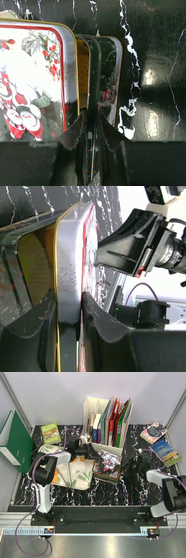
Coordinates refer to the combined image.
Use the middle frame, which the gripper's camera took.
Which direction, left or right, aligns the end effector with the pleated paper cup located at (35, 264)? Left
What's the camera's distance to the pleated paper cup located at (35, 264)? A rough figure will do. 0.16 m
